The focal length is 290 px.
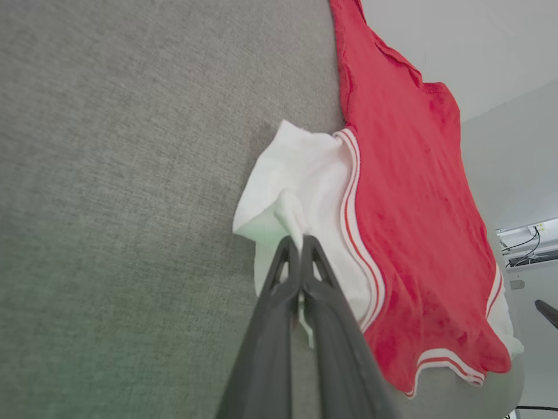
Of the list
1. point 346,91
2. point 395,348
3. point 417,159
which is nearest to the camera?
point 395,348

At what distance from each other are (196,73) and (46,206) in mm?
89

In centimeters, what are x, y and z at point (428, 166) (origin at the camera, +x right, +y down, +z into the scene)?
(16.4, -4.7, 30.6)

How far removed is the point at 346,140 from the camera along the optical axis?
180 millimetres

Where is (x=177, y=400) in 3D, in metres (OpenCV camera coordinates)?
(-0.040, 0.075, 0.118)

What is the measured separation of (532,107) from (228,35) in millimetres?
914

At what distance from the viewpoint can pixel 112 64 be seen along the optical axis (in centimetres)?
12.2

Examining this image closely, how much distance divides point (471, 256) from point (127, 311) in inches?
14.27

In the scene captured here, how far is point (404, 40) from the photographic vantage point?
0.54 m

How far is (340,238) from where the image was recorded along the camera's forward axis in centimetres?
16.2

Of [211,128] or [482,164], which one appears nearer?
[211,128]

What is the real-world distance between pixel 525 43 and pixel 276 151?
691 mm

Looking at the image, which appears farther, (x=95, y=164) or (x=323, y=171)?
(x=323, y=171)

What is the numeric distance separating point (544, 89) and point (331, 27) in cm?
75.4

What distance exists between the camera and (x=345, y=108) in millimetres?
222

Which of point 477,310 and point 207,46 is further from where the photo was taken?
point 477,310

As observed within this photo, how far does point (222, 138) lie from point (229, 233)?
48 mm

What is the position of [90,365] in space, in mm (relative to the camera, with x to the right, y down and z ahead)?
(-64, 53, 102)

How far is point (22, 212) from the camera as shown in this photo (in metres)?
0.10

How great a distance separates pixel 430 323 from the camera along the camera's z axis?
229 mm

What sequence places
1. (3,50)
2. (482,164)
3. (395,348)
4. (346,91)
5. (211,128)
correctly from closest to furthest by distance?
(3,50) < (211,128) < (395,348) < (346,91) < (482,164)

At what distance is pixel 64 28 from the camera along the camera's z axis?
113mm

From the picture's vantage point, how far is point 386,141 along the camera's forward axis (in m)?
0.25
